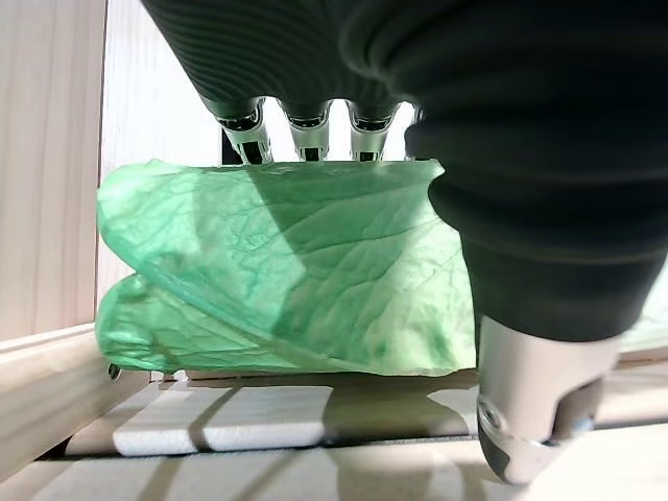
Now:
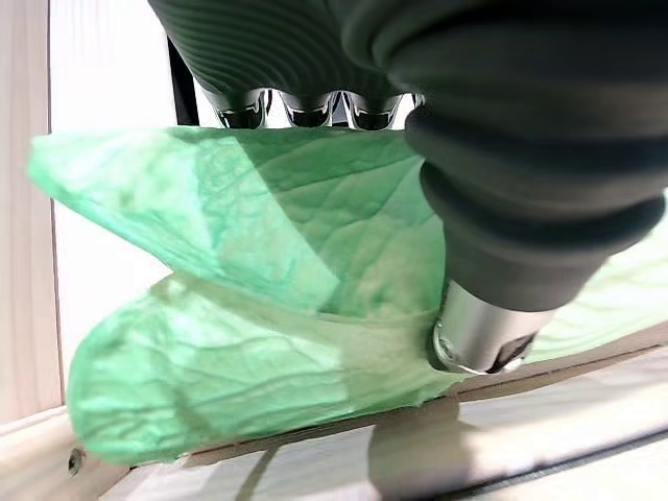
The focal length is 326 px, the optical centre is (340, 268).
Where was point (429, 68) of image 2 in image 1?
on the gripper
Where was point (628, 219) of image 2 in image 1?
on the gripper
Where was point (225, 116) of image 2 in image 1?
on the gripper
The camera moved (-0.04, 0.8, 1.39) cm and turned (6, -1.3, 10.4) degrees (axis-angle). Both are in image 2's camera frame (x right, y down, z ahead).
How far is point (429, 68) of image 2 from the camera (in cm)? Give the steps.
In image 1: it moves with the camera, so can't triangulate
Depth: about 5.3 cm
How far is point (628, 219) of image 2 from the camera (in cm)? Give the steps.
In image 1: it moves with the camera, so can't triangulate
Depth: about 5.6 cm
